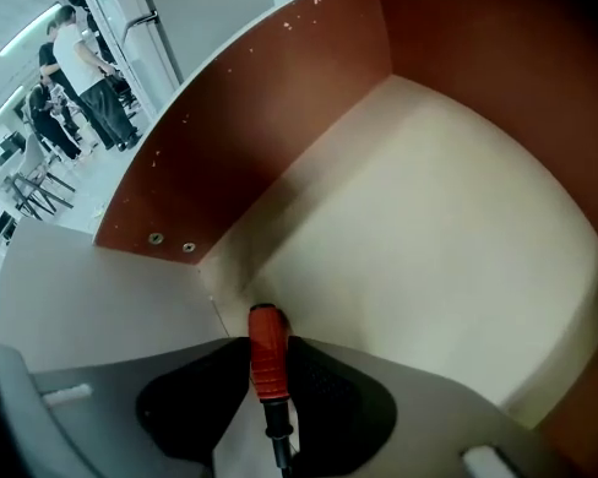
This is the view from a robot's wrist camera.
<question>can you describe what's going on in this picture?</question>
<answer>a gripper with dark fingertips is holding a red and black object with a thin dark end, over a container with reddish-brown sides and a pale, empty-looking bottom. in the top left corner, a few people are standing in a bright room with a stool or chair nearby.</answer>
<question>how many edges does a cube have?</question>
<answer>a cube has 12 edges.</answer>
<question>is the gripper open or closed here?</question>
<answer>it's closed around a red and black object.</answer>
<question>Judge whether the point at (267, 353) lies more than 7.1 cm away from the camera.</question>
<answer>Yes</answer>
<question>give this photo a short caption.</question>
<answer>a robot gripper holding a red and black object over a brown-sided container.</answer>
